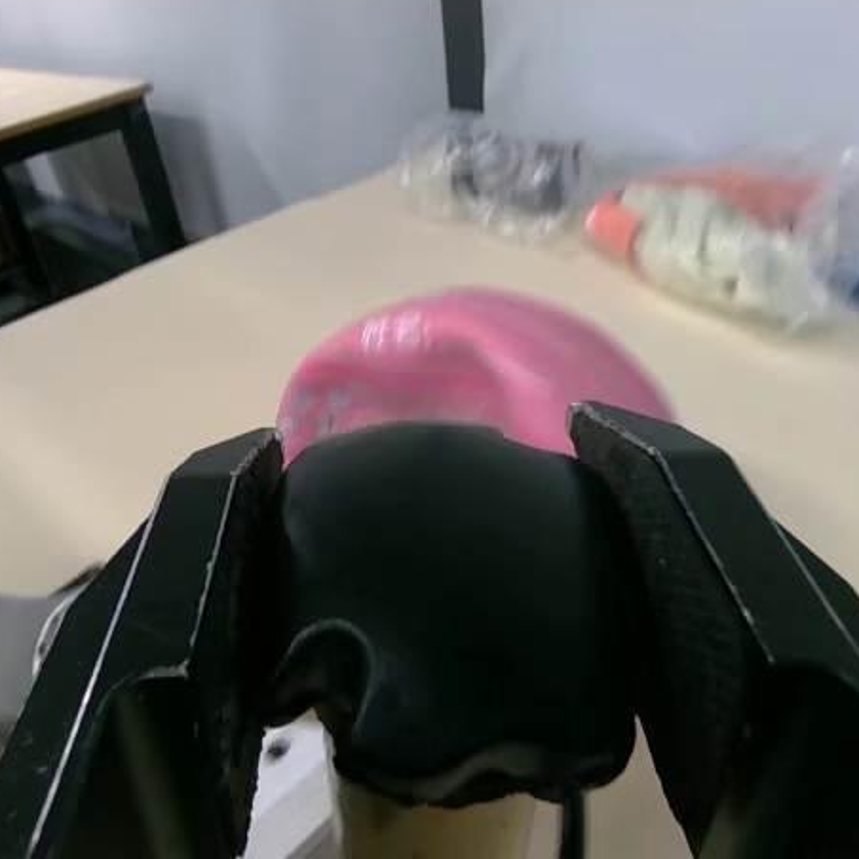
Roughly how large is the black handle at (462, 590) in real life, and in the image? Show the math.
True span ≈ 3.7 cm
Edges: (449, 808), (473, 429)
Span in pixels = √((473 − 449)² + (808 − 429)²) = 380 px
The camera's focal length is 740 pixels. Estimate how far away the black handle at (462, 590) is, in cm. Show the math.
Depth = focal length × true span / span in pixels = 740 × 3.7 / 380 = 7.2 cm
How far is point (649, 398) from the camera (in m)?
0.263
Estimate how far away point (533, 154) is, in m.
0.711
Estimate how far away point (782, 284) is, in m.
0.503
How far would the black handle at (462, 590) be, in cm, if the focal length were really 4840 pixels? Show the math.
Depth = focal length × true span / span in pixels = 4840 × 3.7 / 380 = 47.1 cm
